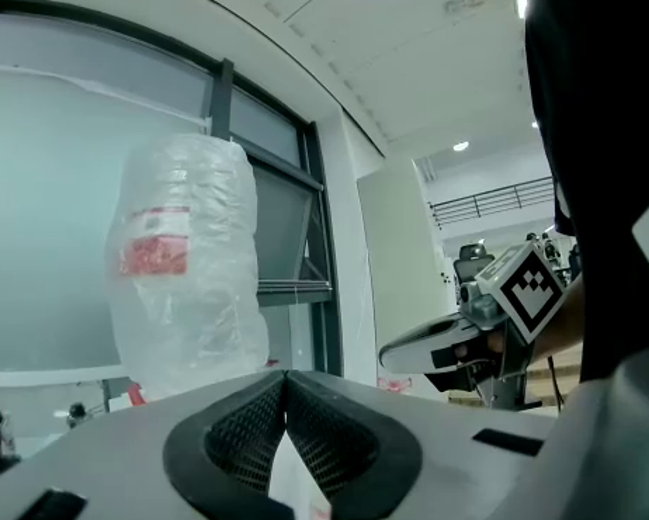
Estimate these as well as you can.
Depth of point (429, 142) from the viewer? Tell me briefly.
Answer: I'd say 276.5 centimetres.
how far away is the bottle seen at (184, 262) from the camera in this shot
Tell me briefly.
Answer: Estimated at 25.3 centimetres.
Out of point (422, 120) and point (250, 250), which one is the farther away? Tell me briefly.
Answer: Looks like point (422, 120).
